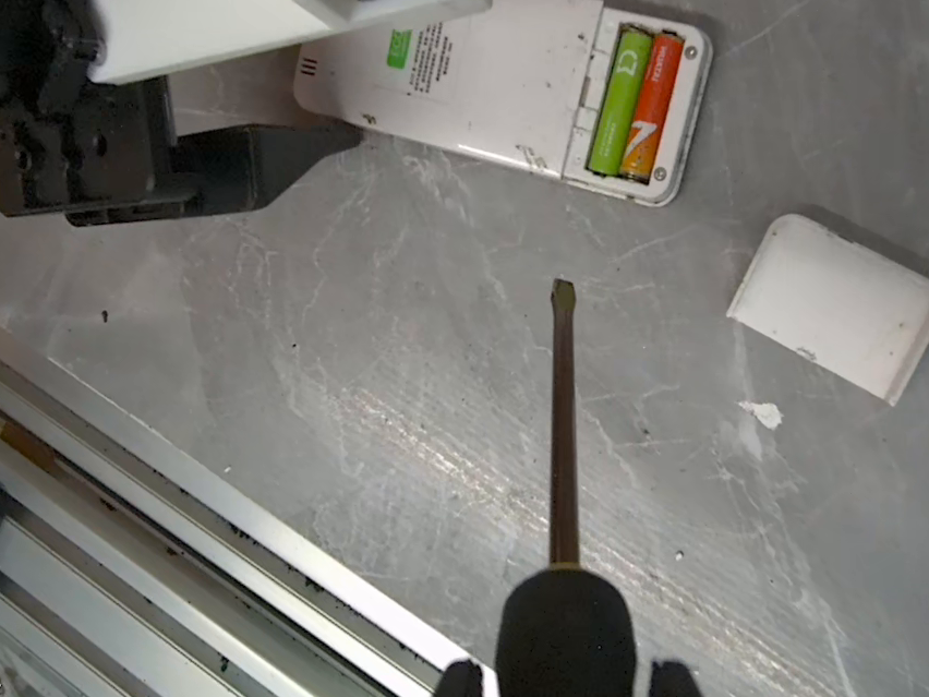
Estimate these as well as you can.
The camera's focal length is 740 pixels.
Question: How far from the camera would you say the cover is, in centimetres? Round it. Answer in JSON.
Answer: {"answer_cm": 23}

Question: In the real world, how wide is the cover, in centimetres? Round it. Answer in JSON.
Answer: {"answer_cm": 4}

Question: Along its longest axis, how long is the cover, in centimetres? Round it. Answer in JSON.
Answer: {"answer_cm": 6}

